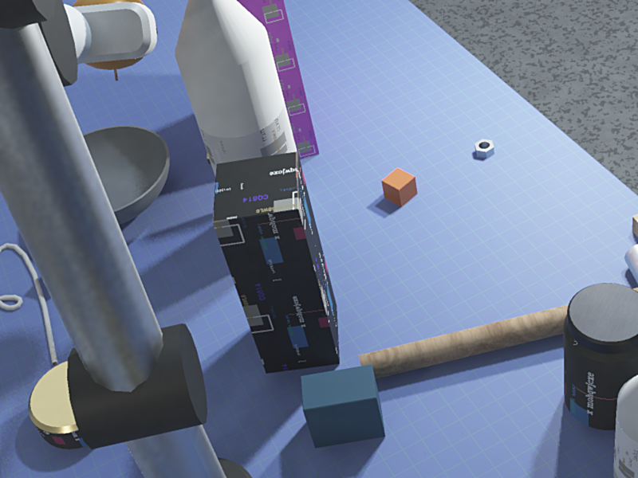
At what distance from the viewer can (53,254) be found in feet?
1.937

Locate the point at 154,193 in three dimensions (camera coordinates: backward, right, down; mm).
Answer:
(-1093, -181, -49)

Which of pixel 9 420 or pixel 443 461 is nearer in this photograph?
pixel 443 461

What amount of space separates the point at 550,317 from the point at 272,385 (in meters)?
0.263

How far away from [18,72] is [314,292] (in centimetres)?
39.5

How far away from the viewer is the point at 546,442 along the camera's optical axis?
837 millimetres

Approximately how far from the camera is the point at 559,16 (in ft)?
8.543

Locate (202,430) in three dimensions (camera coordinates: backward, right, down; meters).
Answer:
(-0.748, -0.087, 0.144)

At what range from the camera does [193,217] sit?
111.5 centimetres

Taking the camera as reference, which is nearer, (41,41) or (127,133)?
(41,41)

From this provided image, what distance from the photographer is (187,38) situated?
0.898m

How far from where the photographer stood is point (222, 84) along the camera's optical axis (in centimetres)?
90.6

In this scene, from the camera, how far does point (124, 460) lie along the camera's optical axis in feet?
2.953

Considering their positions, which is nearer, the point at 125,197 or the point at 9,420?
the point at 9,420

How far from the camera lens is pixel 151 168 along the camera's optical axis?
1.166 m

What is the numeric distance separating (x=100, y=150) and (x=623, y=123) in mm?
1452

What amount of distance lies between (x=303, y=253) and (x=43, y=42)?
338mm
